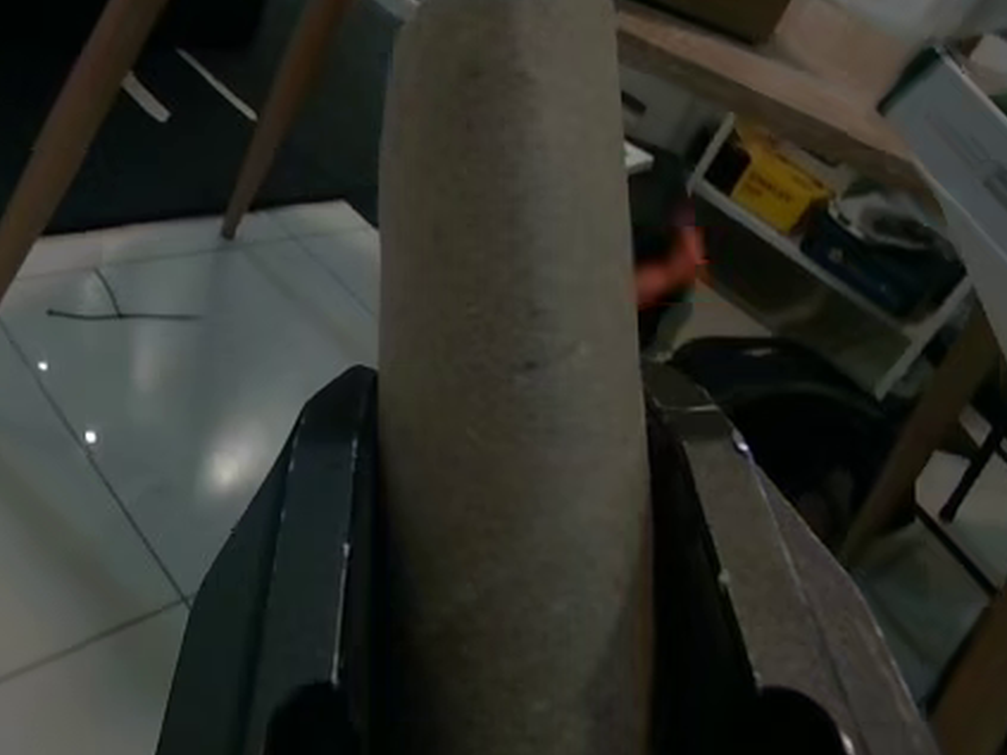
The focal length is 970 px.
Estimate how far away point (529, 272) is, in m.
0.08
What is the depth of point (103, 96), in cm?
90.7
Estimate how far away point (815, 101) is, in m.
0.68
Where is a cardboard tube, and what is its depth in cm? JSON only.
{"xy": [520, 610], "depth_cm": 7.0}
